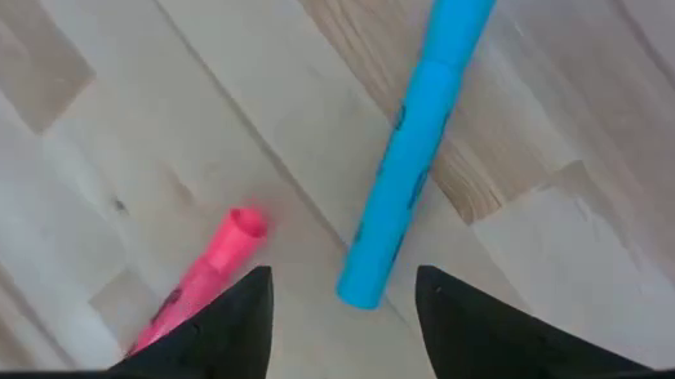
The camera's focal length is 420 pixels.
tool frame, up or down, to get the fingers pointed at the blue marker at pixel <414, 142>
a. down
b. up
b
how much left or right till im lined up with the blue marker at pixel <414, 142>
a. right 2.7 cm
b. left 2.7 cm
a
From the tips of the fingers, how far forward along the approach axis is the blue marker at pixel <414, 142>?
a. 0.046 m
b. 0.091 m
a
